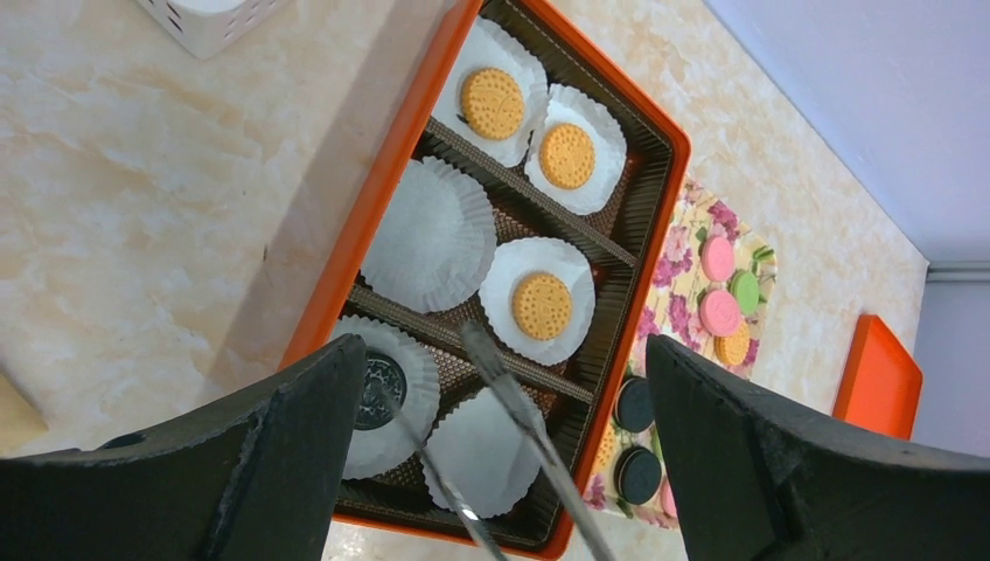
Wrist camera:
the orange box located at 555,41 horizontal side vs hand	Right.
left or right from the fingertips to the pink cookie located at 719,312	Right.
tool tip to the flowered tray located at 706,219	39.9 centimeters.
hand lateral shift for the orange cookie located at 493,104	Left 0.7 centimeters.
the orange box located at 555,41 forward distance from tips along the approach axis	25.8 centimeters.
